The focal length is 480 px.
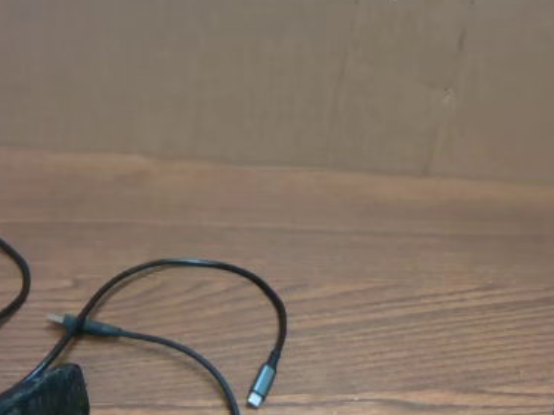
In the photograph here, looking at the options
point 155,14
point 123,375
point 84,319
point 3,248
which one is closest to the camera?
point 123,375

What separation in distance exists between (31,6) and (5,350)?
1.218 ft

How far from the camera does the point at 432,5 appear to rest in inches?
21.98

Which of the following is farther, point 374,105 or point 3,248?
point 374,105

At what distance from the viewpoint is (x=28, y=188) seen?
50.7cm

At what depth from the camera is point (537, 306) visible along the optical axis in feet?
1.351

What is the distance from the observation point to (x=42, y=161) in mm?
562

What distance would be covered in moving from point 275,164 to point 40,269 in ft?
1.033

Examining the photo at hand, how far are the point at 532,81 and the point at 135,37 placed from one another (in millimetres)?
498

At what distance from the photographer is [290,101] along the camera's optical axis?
596mm

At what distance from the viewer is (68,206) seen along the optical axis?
19.01 inches

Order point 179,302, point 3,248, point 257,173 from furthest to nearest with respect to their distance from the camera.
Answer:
point 257,173 > point 3,248 > point 179,302

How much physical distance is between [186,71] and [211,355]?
13.96 inches

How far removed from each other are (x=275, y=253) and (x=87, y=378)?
0.195 metres

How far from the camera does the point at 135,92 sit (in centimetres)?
57.4

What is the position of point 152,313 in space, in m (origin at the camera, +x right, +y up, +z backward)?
(-0.090, -0.078, -0.360)

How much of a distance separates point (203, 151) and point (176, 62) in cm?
10.9

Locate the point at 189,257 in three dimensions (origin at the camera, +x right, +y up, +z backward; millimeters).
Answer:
(-75, -44, -428)

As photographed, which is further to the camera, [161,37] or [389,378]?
[161,37]

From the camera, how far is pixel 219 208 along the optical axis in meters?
0.509

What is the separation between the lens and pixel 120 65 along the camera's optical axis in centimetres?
55.9

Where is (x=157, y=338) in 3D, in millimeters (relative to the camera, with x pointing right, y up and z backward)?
(-80, -90, -334)

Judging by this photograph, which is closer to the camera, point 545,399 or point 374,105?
point 545,399
